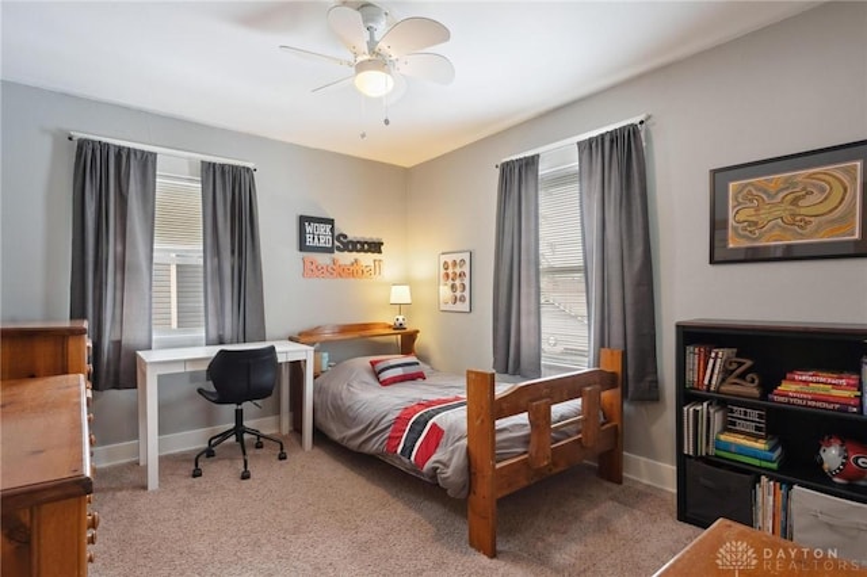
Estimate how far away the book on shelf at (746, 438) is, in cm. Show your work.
Opposite edges: (715, 439), (778, 441)
Actual size ≈ 31.0 cm
Size in pixels = √((778 − 715)² + (441 − 439)²) = 63 px
Focal length ≈ 440 px
Depth = focal length × actual size / size in pixels = 440 × 31.0 / 63 = 216.5 cm
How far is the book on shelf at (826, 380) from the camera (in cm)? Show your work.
Opposite edges: (787, 373), (859, 381)
Actual size ≈ 32.1 cm
Size in pixels = √((859 − 787)² + (381 − 373)²) = 72 px
Depth = focal length × actual size / size in pixels = 440 × 32.1 / 72 = 196.2 cm
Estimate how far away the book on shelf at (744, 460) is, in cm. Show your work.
Opposite edges: (715, 455), (780, 463)
Actual size ≈ 31.8 cm
Size in pixels = √((780 − 715)² + (463 − 455)²) = 65 px
Depth = focal length × actual size / size in pixels = 440 × 31.8 / 65 = 215.3 cm
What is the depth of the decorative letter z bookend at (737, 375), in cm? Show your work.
Opposite edges: (718, 388), (761, 388)
Actual size ≈ 21.9 cm
Size in pixels = 761 − 718 = 43 px
Depth = focal length × actual size / size in pixels = 440 × 21.9 / 43 = 224.1 cm
